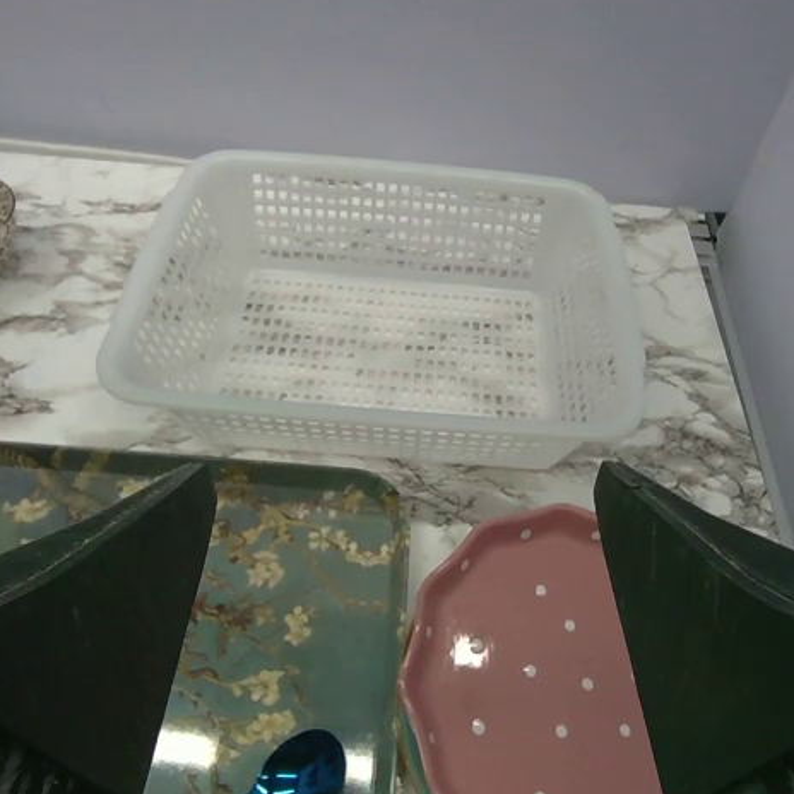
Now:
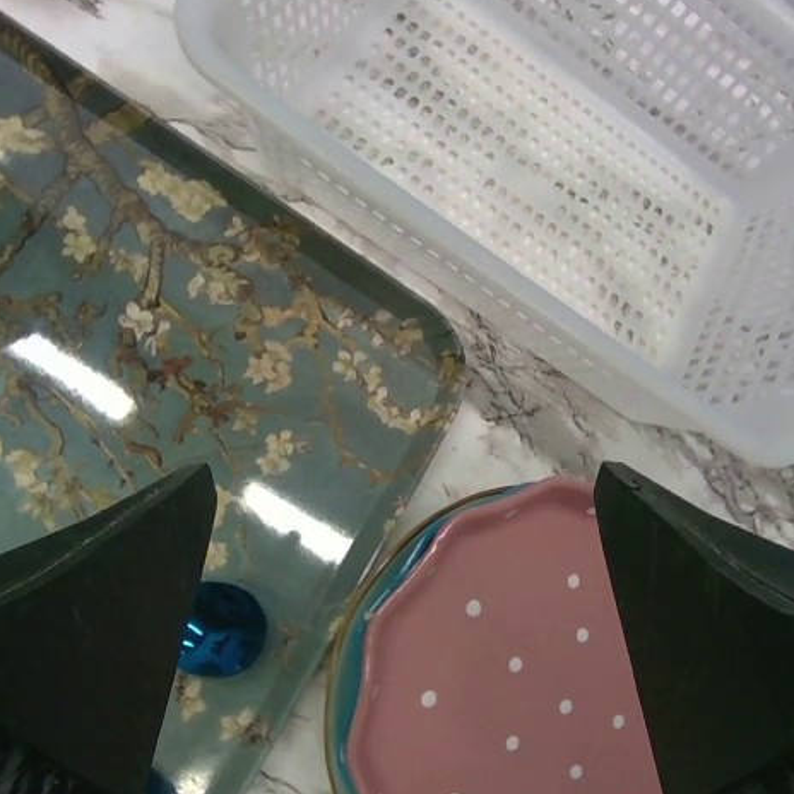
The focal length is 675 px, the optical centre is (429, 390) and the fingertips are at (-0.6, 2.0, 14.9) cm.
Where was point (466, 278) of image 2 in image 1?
[375, 437]
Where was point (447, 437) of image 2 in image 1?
[412, 549]
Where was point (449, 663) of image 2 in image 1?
[479, 692]
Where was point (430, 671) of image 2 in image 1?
[468, 705]
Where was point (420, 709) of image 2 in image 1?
[475, 737]
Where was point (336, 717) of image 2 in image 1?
[415, 770]
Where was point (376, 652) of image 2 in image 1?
[417, 709]
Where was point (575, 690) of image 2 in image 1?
[588, 667]
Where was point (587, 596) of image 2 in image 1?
[559, 596]
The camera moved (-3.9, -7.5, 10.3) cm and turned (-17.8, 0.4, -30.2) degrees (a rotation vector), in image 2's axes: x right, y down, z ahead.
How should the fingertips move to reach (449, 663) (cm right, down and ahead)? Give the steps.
Same point in image 1: (479, 692)
Lens distortion: small
With the camera's turn undone = (479, 692) rotated by (17.8, -0.4, 30.2) degrees = (376, 458)
Disparity in y = 458 − 663 = -205 px
Pixels from centre = 458 − 390 = 68 px
Depth = (focal length × move down − pixels from centre × move ahead) ÷ disparity = (675 × (-7.5) − 68 × 10.3) ÷ (-205) = (-5062.5 − 700.4) ÷ (-205) = -5762.9 ÷ (-205) = 28.1 cm
Right of the camera = (x − centre x) × depth ÷ focal length = (449 − 429) × 28.1 ÷ 675 = 0.8 cm
Down from the camera = (y − centre y) × depth ÷ focal length = (663 − 390) × 28.1 ÷ 675 = 11.4 cm
Offset = (right, down, depth) − fingertips = (0.8, 11.4, 28.1) − (-0.6, 2.0, 14.9) = (1.4, 9.4, 13.2) cm
Between the fingers? no
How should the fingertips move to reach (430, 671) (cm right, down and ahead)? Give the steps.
Same point in image 1: (468, 705)
Lens distortion: small
With the camera's turn undone = (468, 705) rotated by (17.8, -0.4, 30.2) degrees = (362, 462)
Disparity in y = 462 − 671 = -209 px
Pixels from centre = 462 − 390 = 72 px
Depth = (focal length × move down − pixels from centre × move ahead) ÷ disparity = (675 × (-7.5) − 72 × 10.3) ÷ (-209) = (-5062.5 − 741.6) ÷ (-209) = -5804.1 ÷ (-209) = 27.8 cm
Right of the camera = (x − centre x) × depth ÷ focal length = (430 − 429) × 27.8 ÷ 675 = 0.0 cm
Down from the camera = (y − centre y) × depth ÷ focal length = (671 − 390) × 27.8 ÷ 675 = 11.6 cm
Offset = (right, down, depth) − fingertips = (0.0, 11.6, 27.8) − (-0.6, 2.0, 14.9) = (0.6, 9.6, 12.9) cm
Between the fingers? no
